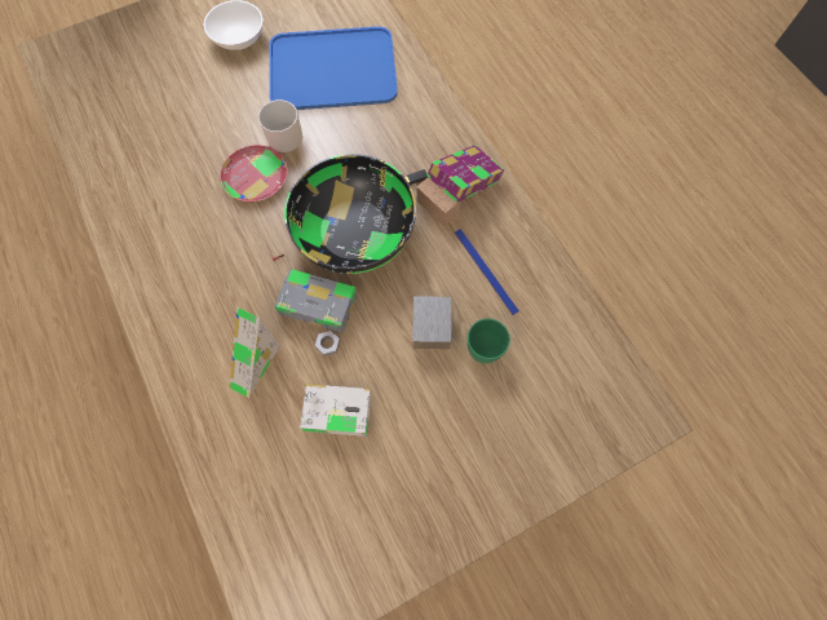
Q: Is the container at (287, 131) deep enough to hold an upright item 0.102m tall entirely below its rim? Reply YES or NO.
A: NO
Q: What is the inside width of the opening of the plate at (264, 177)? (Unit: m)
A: 0.131m
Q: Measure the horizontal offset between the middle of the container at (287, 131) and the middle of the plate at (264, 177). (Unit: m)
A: 0.110m
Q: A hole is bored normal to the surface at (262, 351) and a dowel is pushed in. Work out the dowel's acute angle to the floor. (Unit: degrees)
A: 0 degrees
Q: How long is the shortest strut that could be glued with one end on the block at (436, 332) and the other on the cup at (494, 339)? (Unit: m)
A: 0.027m
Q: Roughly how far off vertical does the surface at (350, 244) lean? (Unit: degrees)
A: 90 degrees
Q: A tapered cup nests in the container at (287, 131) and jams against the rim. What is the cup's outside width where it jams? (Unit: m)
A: 0.074m
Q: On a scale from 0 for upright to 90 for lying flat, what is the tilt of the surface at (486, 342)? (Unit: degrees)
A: 90 degrees
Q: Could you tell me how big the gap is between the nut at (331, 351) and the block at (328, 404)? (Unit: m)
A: 0.060m
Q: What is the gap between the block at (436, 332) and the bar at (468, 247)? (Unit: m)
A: 0.090m
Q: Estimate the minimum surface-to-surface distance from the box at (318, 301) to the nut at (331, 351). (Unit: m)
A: 0.008m
